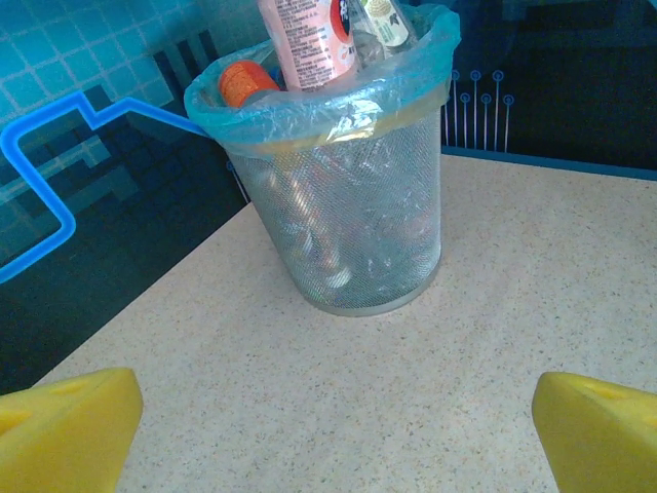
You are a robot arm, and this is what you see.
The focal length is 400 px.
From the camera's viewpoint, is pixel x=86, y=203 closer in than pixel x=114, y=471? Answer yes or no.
No.
